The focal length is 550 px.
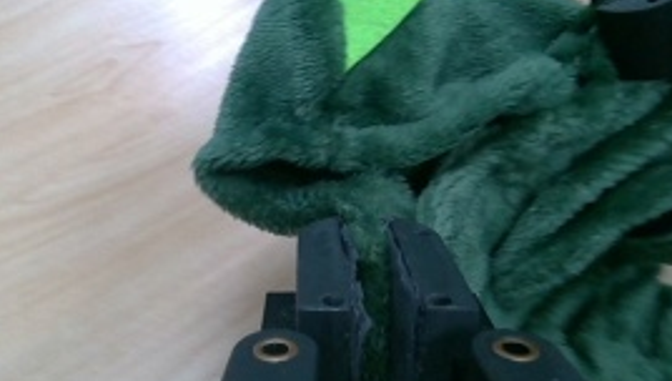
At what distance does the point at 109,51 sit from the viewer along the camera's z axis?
0.279m

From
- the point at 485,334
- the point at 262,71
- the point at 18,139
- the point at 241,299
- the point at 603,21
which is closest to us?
the point at 485,334

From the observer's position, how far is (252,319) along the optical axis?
20.0 cm

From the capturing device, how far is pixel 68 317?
0.193m

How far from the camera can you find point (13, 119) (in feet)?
0.809

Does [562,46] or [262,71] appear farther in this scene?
[562,46]

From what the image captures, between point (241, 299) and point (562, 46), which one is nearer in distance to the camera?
point (562, 46)

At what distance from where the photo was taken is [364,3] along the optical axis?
0.125 metres

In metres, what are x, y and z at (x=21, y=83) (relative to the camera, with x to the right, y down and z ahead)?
(-0.153, -0.052, 0.260)

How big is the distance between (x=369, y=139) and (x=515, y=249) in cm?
4.8

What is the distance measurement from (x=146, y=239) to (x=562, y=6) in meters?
0.166

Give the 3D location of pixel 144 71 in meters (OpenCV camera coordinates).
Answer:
(-0.096, -0.059, 0.273)

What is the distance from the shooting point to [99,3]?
0.301 meters

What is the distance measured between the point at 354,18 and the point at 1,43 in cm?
23.5

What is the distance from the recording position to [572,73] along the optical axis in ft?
0.464

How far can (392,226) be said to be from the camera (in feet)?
0.328

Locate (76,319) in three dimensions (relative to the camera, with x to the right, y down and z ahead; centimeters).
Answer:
(-9.6, 4.8, 19.3)

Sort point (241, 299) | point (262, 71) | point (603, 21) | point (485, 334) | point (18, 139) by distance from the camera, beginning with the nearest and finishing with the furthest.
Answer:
1. point (485, 334)
2. point (262, 71)
3. point (603, 21)
4. point (241, 299)
5. point (18, 139)

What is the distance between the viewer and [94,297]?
199 millimetres

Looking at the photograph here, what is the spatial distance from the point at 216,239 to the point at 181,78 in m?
0.096

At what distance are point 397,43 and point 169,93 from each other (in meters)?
0.169

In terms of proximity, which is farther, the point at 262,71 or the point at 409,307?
the point at 262,71
